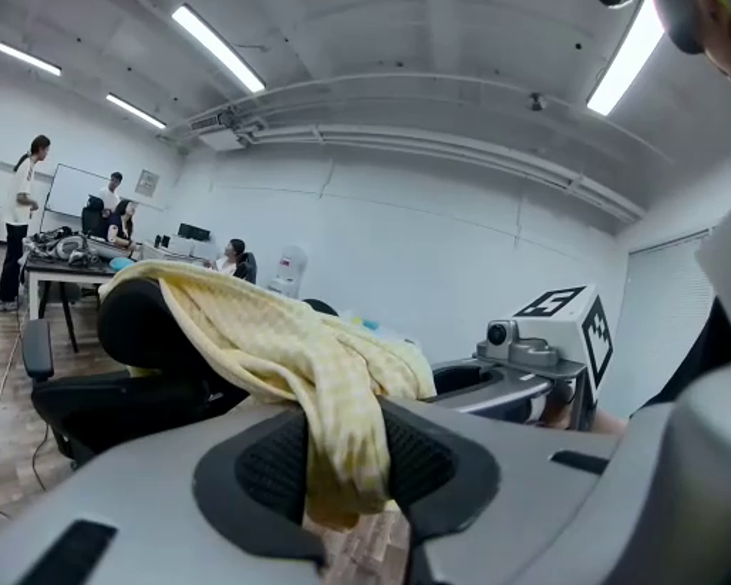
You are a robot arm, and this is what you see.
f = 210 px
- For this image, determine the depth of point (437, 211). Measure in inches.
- 93.5 inches
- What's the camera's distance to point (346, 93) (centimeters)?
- 220.2 centimeters
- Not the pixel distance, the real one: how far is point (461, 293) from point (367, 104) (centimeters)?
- 280.7 centimeters
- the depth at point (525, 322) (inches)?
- 6.4 inches
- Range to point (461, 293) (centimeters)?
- 230.5 centimeters
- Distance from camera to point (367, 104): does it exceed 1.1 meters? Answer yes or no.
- yes
